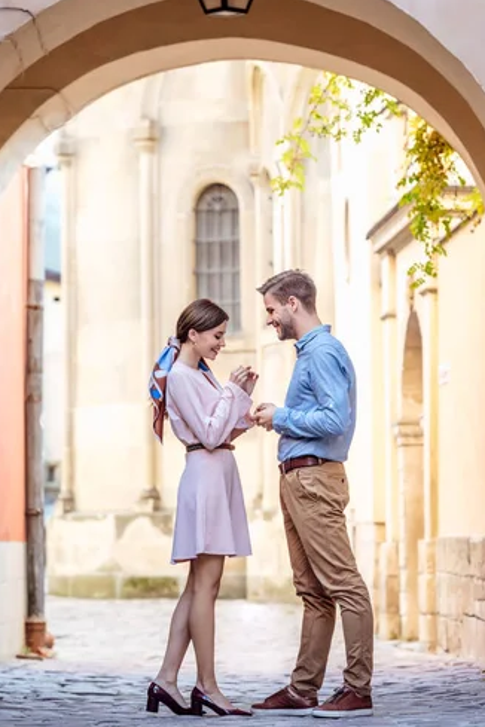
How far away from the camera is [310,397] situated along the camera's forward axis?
302 inches

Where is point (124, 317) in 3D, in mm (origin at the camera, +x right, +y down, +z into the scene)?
(-2018, -787, 31663)

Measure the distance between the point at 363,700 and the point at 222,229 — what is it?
24383mm

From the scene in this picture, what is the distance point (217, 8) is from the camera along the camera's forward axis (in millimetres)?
10352

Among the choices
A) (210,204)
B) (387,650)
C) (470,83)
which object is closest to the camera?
(470,83)

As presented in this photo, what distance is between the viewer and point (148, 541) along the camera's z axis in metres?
30.3

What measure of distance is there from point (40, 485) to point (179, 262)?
55.4 ft

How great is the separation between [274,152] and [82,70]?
18.3 meters

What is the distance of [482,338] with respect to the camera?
13727 mm

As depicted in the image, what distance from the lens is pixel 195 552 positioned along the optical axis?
766 centimetres

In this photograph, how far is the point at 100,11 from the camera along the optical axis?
9.54m

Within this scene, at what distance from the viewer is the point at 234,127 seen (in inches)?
1246

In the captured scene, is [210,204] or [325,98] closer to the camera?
[325,98]

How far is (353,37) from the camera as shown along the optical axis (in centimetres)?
1121

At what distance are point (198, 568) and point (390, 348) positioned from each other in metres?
11.6

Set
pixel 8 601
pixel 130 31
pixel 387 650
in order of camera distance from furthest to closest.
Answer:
pixel 387 650 > pixel 8 601 > pixel 130 31

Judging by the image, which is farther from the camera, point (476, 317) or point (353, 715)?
point (476, 317)

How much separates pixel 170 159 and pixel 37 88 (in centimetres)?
2050

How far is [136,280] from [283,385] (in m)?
4.04

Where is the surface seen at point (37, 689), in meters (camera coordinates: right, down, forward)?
(-1.06, 1.69, 9.64)

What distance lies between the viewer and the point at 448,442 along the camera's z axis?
51.3ft

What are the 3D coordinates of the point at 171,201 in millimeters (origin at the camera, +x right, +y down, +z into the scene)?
(-1204, -2763, 31616)

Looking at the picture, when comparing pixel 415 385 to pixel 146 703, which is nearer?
pixel 146 703
